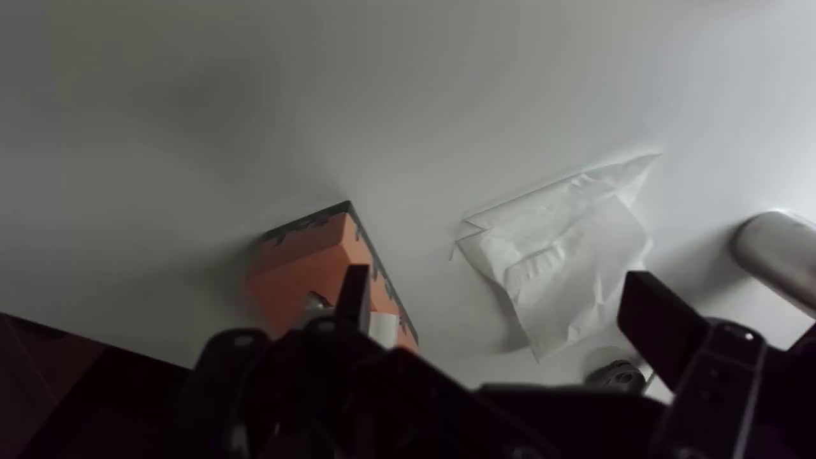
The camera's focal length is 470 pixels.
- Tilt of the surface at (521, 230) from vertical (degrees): 83
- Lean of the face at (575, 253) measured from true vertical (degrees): 65
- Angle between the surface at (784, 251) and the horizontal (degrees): 88
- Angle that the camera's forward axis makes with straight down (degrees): 26
